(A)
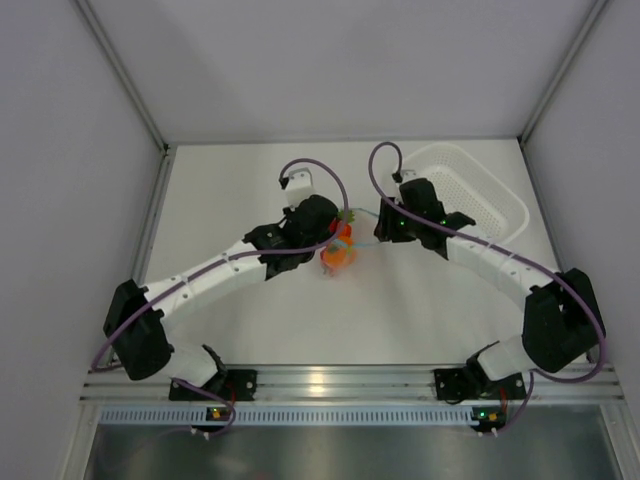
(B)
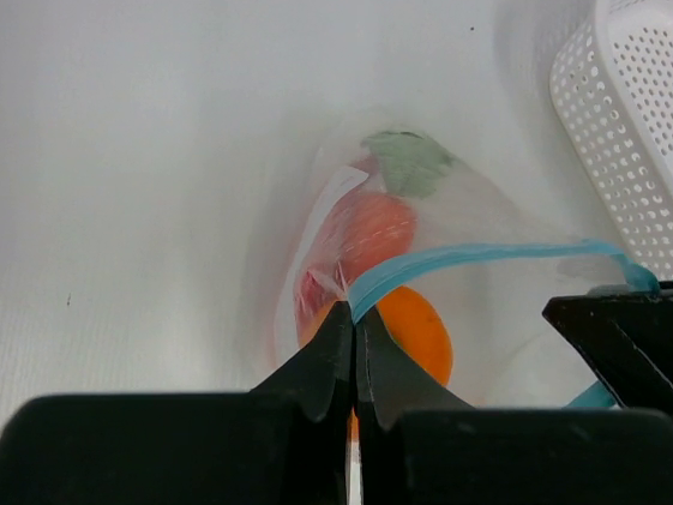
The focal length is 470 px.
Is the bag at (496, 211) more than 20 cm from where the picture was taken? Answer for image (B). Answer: yep
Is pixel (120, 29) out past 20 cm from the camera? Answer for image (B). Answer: yep
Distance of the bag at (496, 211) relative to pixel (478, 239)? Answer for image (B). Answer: About 3.0 cm.
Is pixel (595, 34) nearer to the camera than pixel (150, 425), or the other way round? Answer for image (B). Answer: Pixel (150, 425) is in front.
